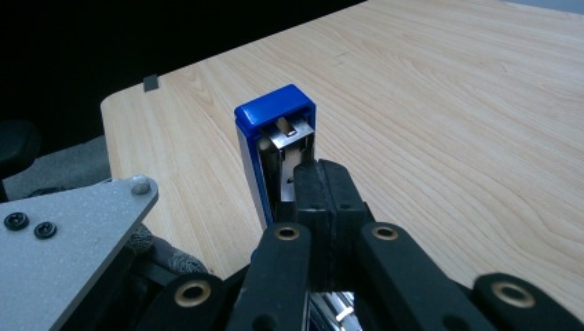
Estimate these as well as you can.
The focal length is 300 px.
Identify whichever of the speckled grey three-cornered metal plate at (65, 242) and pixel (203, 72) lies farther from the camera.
Pixel (203, 72).
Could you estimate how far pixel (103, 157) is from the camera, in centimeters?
Pixel (103, 157) sits about 141.4cm away.
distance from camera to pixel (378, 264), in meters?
The depth is 0.062m.
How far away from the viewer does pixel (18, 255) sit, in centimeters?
About 6.6cm.
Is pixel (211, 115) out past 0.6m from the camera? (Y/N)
N
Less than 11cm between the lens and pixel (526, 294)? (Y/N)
Y
